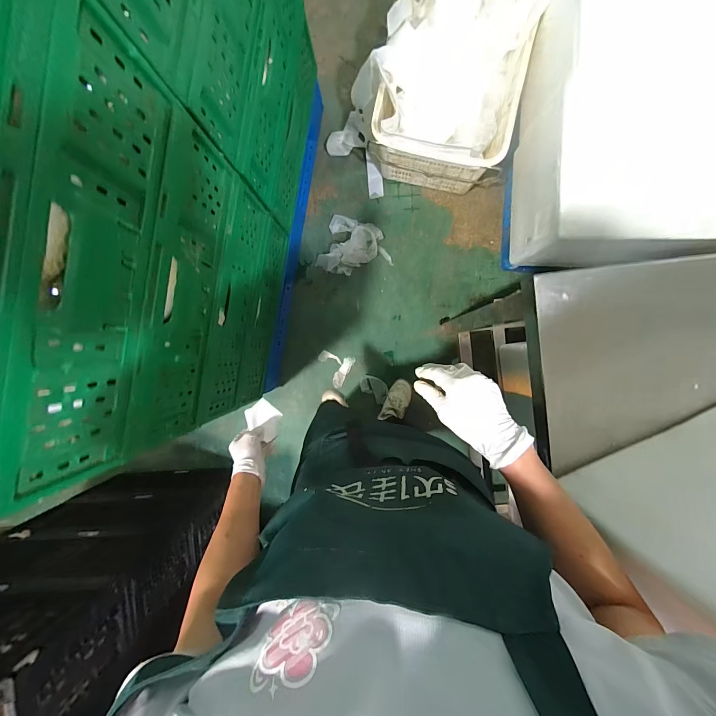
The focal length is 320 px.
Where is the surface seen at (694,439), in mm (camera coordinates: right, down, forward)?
(468, 113, 445)

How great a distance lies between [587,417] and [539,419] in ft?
0.221

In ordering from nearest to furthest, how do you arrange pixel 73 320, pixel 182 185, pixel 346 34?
pixel 73 320
pixel 182 185
pixel 346 34

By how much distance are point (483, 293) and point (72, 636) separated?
1.424 meters

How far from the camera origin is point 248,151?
74.8 centimetres

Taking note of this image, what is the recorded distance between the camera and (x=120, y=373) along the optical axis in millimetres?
495

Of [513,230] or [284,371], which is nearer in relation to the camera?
[513,230]

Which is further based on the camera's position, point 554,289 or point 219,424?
point 219,424

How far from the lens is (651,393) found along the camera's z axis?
0.497 m

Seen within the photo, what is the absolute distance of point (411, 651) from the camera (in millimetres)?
188

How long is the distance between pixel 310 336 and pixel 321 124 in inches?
32.85

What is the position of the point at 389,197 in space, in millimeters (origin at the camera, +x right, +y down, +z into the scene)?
(122, -627, 1254)

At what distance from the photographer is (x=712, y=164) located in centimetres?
86.5

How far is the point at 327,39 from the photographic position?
125.3 centimetres

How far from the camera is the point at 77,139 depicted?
1.228 ft

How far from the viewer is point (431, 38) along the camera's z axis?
3.142 feet

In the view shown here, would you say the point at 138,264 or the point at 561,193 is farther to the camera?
the point at 561,193

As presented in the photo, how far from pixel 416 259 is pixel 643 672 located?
3.942ft

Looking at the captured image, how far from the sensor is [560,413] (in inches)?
20.24

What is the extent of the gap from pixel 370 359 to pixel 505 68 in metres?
1.027

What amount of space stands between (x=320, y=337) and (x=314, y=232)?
41.9 centimetres

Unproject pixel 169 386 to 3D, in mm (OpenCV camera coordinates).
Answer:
(-365, 55, 618)

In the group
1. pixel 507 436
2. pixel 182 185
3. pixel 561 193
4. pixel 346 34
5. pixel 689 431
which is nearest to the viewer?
pixel 507 436
